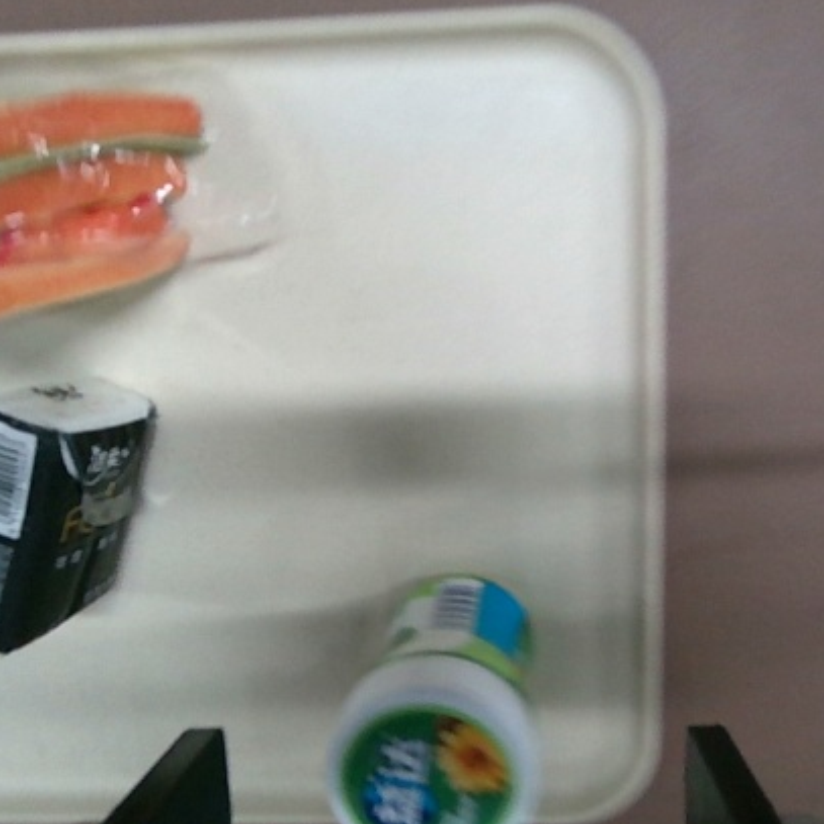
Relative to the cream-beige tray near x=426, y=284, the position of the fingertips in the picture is lower.
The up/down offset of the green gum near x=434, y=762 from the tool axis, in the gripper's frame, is 26 mm down.
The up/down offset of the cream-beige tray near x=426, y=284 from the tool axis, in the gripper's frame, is 99 mm up.
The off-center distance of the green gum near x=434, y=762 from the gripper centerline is 10 mm left.
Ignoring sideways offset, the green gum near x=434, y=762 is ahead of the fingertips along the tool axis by 38 mm.
